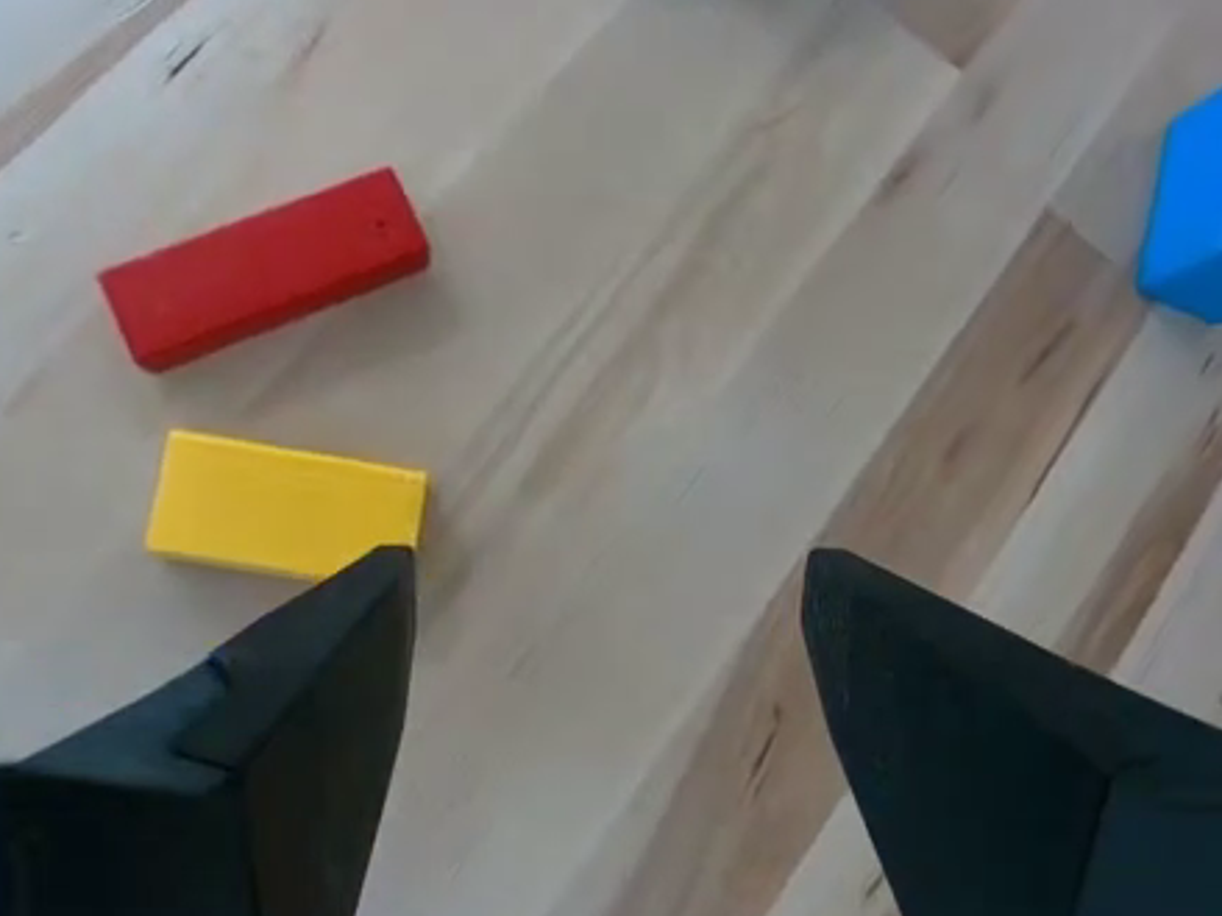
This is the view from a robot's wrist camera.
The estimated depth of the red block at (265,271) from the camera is twenty-two centimetres.
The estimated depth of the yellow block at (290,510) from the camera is twenty-one centimetres.
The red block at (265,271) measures three centimetres across.
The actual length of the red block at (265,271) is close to eight centimetres.
